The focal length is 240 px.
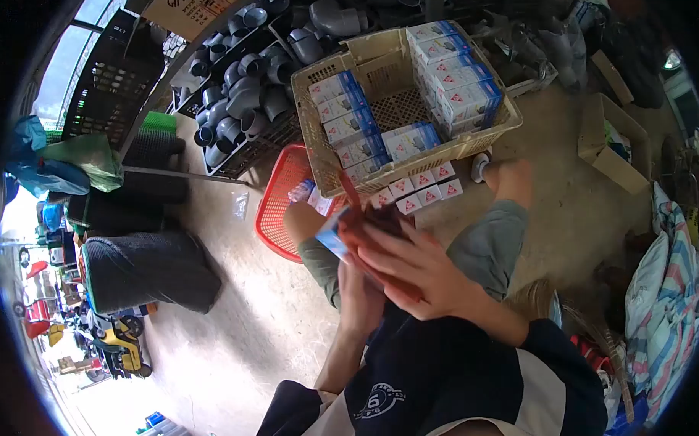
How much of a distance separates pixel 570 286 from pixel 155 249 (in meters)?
2.38

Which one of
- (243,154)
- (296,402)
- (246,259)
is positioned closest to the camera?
(296,402)

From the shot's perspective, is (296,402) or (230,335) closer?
(296,402)

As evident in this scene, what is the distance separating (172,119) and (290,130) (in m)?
1.49

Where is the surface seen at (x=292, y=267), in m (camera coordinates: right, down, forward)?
(-0.294, 0.256, 1.170)

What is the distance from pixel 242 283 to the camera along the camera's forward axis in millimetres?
1287

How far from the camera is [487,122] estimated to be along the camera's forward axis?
0.47 metres

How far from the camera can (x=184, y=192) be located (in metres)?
1.38

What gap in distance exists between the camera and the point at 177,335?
1.55 metres

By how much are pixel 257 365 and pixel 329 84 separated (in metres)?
1.65

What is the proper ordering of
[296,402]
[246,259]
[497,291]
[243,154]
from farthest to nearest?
[246,259] → [243,154] → [497,291] → [296,402]

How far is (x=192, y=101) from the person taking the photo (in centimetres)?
92.6

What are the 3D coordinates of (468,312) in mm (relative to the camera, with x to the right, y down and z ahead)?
(161, 129, 269)

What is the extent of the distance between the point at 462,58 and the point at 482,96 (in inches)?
4.75

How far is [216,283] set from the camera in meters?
1.34

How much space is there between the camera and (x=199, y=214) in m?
1.34

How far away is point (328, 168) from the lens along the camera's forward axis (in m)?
0.55

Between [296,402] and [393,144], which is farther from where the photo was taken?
[393,144]

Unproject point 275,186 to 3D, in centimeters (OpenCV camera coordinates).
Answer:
(-31.8, -13.7, 97.1)

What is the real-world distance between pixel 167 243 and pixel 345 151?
1317 millimetres

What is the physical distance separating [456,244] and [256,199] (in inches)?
42.47

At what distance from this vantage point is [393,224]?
10.04 inches
